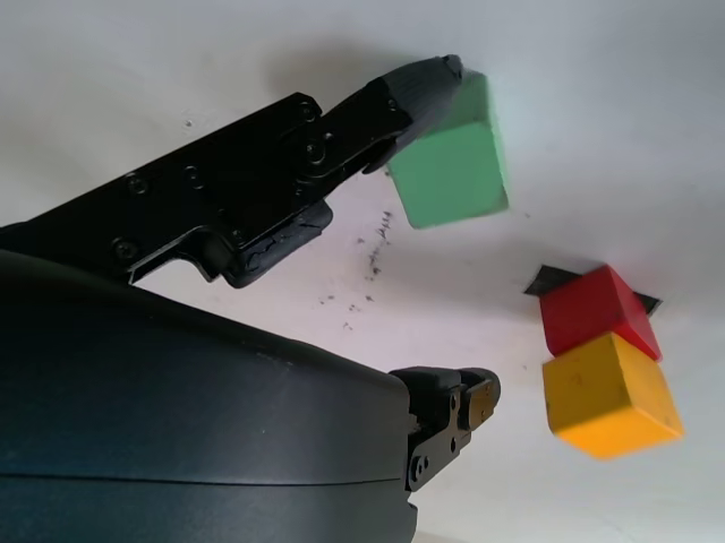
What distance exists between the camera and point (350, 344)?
37.2 cm

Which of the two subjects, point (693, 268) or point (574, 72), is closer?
point (574, 72)

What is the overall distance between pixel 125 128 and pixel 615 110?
268 millimetres

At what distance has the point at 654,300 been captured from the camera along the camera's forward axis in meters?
0.286

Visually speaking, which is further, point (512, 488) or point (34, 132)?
point (512, 488)

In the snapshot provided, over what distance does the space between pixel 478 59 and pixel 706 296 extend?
0.210 meters

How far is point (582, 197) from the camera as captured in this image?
245 mm

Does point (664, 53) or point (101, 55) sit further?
point (101, 55)

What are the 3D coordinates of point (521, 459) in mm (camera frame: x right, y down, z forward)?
(154, 194, 457)

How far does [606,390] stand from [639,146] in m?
0.124

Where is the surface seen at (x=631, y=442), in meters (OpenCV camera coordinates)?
(0.137, 0.090, 0.234)

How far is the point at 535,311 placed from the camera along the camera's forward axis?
31.1cm

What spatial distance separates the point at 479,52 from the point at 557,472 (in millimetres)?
428

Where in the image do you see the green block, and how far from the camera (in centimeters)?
[454, 163], 19.0 centimeters

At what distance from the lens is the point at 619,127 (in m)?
0.216

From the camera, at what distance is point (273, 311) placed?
0.358 m

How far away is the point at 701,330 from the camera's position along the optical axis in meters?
0.298

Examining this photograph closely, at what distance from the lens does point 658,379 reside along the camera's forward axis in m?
0.244
